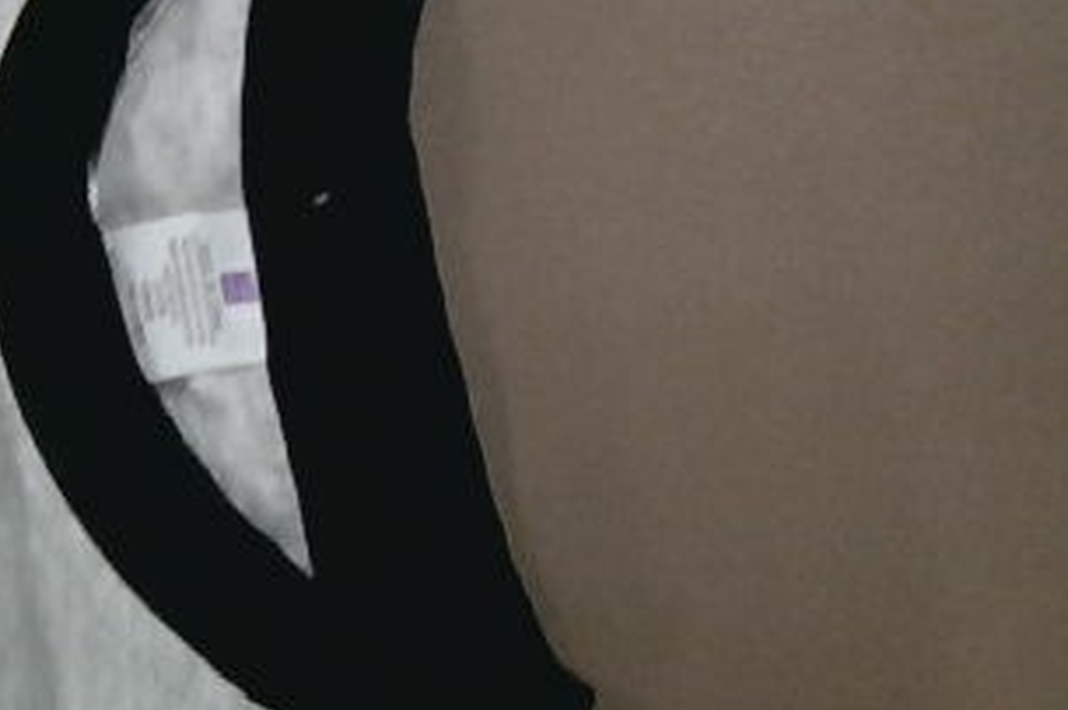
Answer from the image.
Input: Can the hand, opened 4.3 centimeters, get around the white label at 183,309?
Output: Yes.
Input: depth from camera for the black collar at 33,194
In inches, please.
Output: Estimated at 10.2 inches.
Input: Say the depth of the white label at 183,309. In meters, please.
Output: 0.254 meters.
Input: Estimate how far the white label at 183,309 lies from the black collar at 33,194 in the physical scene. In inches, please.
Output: Best guess: 1.3 inches.
